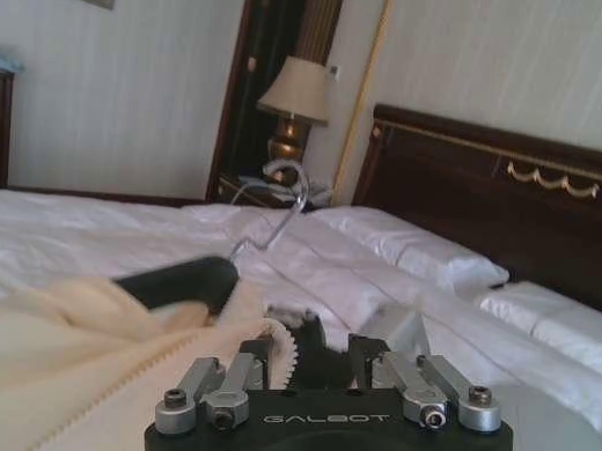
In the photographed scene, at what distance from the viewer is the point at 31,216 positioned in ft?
4.212

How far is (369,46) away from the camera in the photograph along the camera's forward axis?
262.9cm

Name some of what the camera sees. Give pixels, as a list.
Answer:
- hanger (175, 282)
- clothes (31, 367)

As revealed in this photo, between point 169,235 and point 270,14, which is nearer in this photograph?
point 169,235

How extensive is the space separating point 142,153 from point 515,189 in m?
2.787

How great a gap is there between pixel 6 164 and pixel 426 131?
240.0 centimetres

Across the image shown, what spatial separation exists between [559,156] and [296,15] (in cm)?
267.4

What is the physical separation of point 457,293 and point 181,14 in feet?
9.682

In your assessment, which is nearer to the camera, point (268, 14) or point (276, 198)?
point (276, 198)

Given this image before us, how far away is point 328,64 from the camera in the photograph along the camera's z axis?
113.77 inches

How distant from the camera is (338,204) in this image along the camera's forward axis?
2766mm

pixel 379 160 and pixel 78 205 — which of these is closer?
pixel 78 205

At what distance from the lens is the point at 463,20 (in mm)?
2186

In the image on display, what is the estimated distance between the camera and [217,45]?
3.692 m

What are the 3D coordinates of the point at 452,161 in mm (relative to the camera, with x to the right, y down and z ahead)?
(697, -295, 2140)

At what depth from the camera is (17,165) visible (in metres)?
3.134

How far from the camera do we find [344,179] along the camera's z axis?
274.3 centimetres

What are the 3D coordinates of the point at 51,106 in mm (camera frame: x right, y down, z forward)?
(-1732, -824, 3137)
